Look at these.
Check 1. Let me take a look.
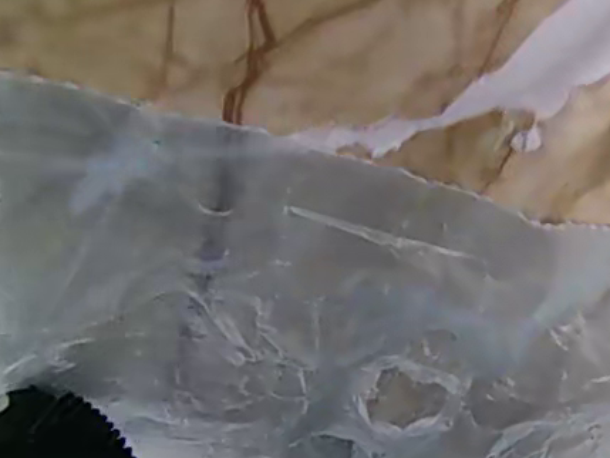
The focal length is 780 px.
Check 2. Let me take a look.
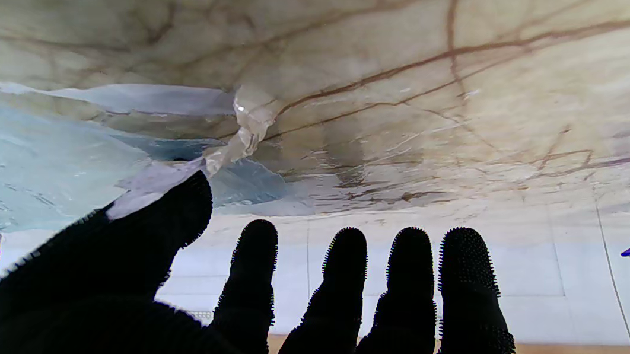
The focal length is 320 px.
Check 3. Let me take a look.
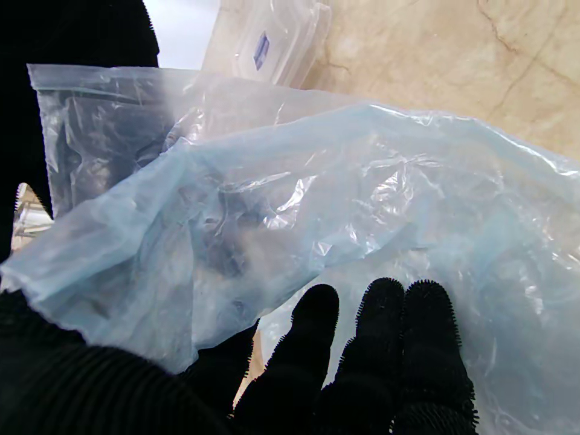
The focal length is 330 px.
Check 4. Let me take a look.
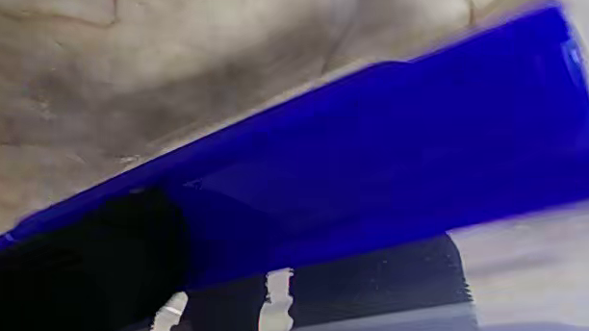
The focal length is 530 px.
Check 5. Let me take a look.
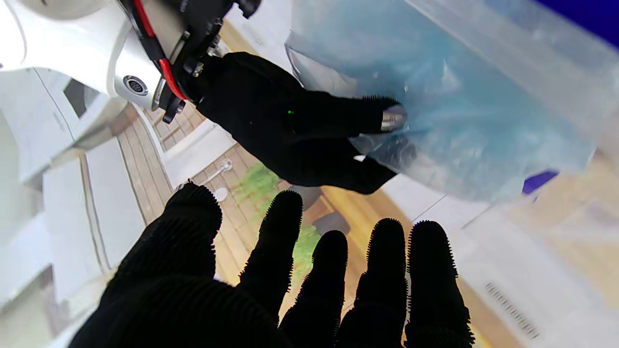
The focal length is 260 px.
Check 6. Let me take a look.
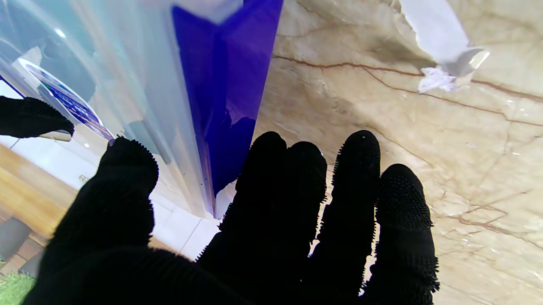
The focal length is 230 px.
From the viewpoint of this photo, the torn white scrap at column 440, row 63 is 86 mm away.
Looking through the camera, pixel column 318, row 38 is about 102 mm away.
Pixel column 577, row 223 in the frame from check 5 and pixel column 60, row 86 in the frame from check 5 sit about 1187 mm from each other.
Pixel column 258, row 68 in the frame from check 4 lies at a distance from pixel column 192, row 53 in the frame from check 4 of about 15 mm.
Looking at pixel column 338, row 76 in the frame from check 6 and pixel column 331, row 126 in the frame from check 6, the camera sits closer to pixel column 338, row 76 in the frame from check 6.
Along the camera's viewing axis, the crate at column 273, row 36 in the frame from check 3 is 348 mm out.
